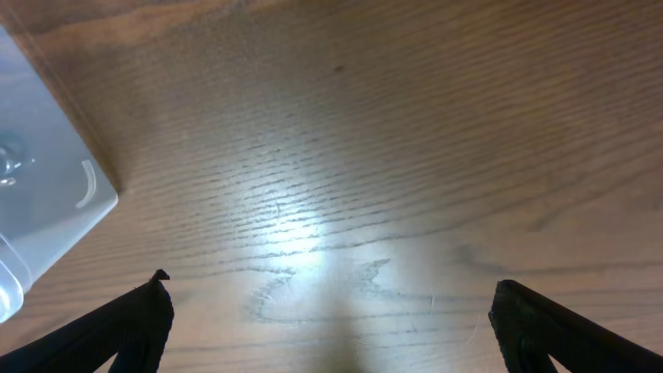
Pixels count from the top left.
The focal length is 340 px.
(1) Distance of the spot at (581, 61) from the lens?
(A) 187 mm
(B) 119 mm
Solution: A
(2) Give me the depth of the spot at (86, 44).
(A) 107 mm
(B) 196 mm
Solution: B
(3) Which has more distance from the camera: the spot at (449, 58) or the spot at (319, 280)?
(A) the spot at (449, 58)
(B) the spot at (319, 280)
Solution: B
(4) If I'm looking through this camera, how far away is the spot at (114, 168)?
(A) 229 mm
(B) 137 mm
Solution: A
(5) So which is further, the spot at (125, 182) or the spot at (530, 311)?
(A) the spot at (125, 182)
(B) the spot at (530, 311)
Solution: A
